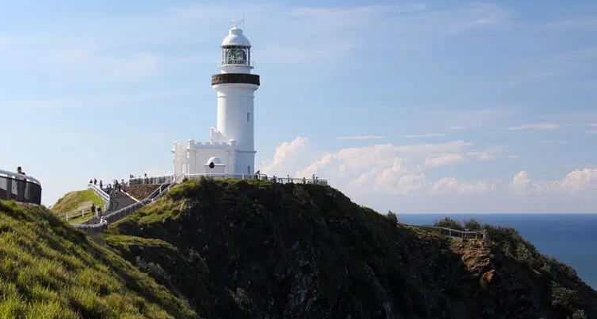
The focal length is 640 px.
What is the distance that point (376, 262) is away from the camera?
3973 cm

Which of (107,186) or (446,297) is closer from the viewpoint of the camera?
(446,297)

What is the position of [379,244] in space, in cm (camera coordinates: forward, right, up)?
(4124, 523, -550)

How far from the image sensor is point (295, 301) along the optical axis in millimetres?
34022

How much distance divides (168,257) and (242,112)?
3461 centimetres

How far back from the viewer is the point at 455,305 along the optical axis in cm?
4117

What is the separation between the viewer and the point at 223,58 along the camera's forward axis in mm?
57975

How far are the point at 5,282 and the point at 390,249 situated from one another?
35890mm

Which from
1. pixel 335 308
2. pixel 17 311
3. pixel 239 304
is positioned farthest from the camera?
pixel 335 308

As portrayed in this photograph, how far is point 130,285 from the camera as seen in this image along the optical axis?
13.5 metres

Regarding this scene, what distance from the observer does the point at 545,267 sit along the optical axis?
47377 mm

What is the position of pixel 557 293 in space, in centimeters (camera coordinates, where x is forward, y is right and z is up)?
(4200, 1690, -880)

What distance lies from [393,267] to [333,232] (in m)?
4.29

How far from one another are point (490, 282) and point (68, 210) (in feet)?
95.8

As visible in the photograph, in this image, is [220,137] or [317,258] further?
[220,137]

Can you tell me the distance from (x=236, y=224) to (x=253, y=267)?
3299 mm

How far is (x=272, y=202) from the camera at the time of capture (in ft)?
133

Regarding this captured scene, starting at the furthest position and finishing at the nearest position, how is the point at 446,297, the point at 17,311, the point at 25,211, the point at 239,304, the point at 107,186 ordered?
the point at 107,186, the point at 446,297, the point at 239,304, the point at 25,211, the point at 17,311

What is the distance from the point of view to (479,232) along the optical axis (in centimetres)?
5073

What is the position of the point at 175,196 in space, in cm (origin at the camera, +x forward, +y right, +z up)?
(3772, -727, -218)

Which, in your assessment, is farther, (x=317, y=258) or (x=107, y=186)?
(x=107, y=186)

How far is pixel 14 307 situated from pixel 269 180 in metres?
38.6

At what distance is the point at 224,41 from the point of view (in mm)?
57711
